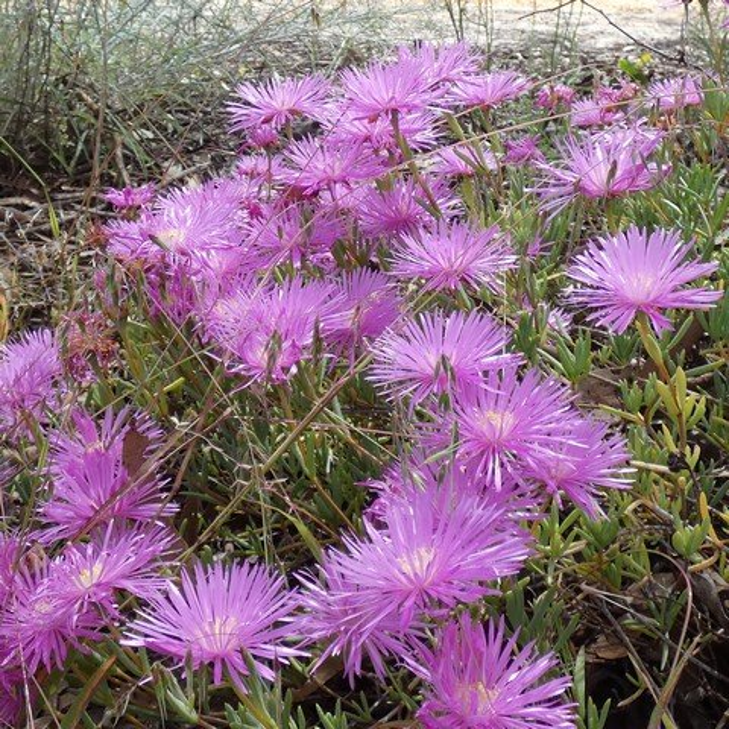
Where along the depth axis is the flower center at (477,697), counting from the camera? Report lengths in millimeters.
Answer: roughly 438 millimeters
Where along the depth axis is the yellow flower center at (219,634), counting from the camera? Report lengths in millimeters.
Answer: roughly 450 millimeters
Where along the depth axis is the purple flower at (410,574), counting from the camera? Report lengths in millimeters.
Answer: roughly 433 millimeters
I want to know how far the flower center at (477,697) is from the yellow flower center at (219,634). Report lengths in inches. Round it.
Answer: roughly 3 inches
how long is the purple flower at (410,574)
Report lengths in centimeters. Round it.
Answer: roughly 6 centimeters
